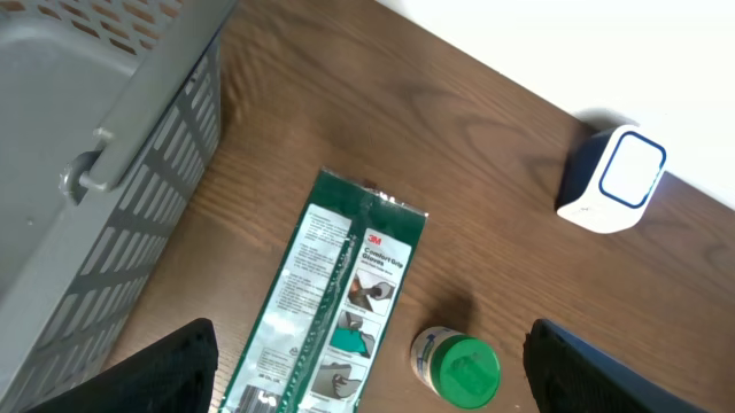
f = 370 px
hand-frame displacement to the small green-lidded jar = right: 3 inches, down: 9 inches and forward: 7 inches
the grey basket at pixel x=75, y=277 approach depth from the gripper tips = 2 inches
the green packet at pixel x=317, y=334 axial distance ahead of gripper = 9 inches
